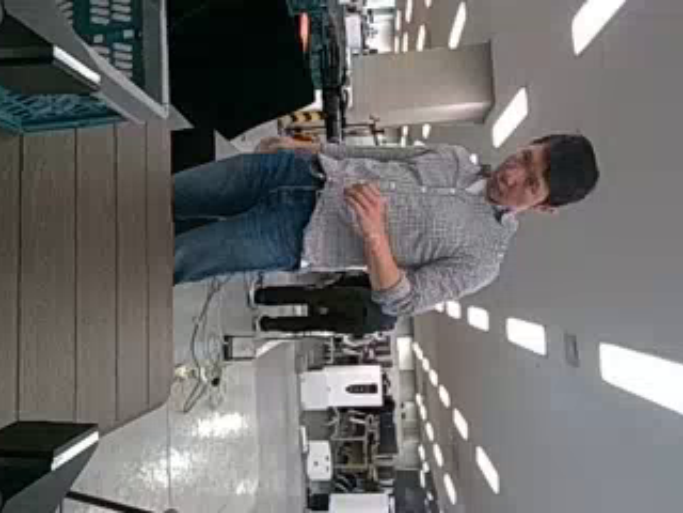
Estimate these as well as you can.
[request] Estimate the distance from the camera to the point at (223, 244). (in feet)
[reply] 4.3 feet
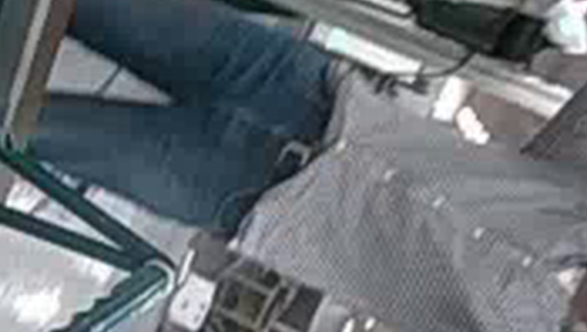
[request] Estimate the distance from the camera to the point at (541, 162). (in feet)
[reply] 4.3 feet
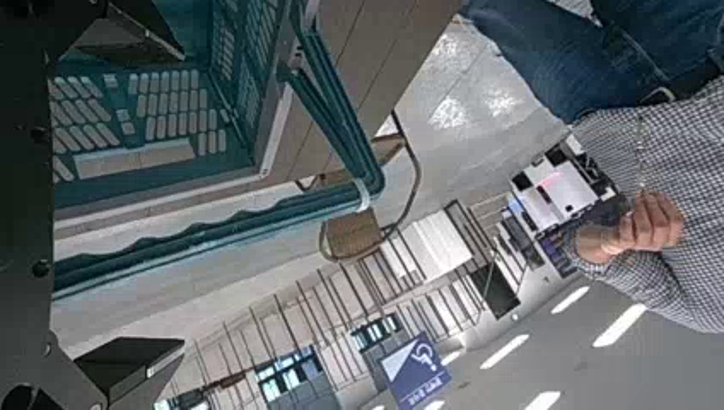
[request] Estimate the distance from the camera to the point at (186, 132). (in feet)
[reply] 1.1 feet
